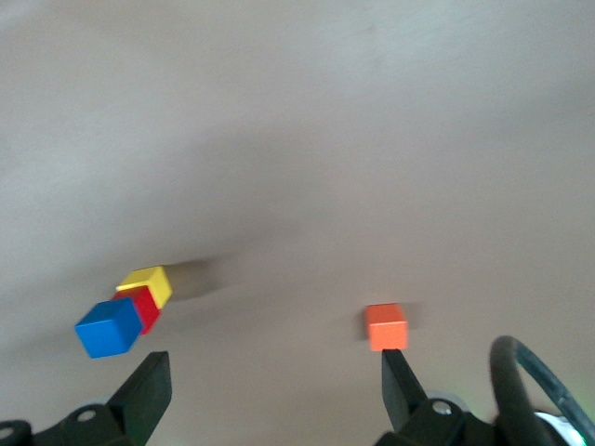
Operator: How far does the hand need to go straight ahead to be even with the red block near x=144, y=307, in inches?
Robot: 12.4 in
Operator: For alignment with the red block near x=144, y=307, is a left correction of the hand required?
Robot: yes
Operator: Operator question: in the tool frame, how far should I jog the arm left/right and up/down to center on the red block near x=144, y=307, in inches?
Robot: left by 7.7 in, down by 3.5 in
